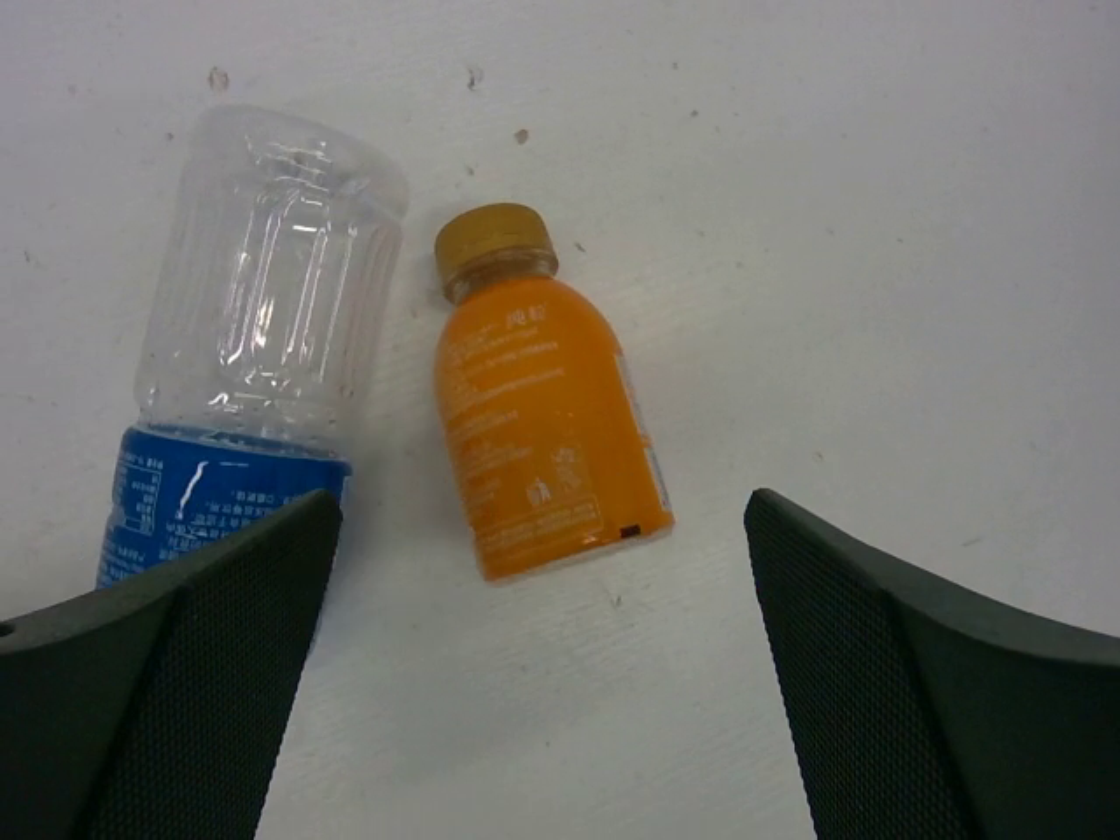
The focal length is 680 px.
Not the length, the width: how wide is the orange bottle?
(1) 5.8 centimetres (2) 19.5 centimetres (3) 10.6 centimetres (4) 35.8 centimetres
1
